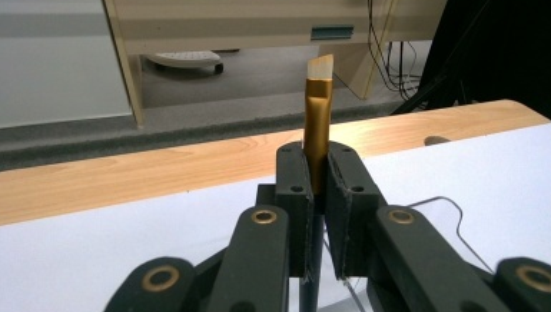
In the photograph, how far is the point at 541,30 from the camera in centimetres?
114.8

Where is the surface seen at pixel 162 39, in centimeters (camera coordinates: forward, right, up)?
(118.6, -43.4, 44.8)

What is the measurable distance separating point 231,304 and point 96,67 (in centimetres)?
130.5

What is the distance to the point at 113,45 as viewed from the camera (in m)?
1.11

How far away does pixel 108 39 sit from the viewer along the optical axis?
108.4cm

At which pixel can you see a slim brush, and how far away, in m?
(318,119), 0.097 m

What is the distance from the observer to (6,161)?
113.8 centimetres

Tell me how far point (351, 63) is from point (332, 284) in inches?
65.10

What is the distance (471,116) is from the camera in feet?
1.64

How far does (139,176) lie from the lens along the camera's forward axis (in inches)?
13.48

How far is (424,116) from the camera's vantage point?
488 millimetres

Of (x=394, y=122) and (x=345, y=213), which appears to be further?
(x=394, y=122)

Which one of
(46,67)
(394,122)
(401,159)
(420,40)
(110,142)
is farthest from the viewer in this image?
(420,40)

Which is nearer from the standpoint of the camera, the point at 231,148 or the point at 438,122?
the point at 231,148

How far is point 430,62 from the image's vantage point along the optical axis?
53.82 inches

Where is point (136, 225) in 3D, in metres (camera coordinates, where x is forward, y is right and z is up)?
(0.274, -0.121, -0.061)

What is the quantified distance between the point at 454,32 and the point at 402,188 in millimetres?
1220

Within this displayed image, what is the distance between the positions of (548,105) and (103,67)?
1.70m
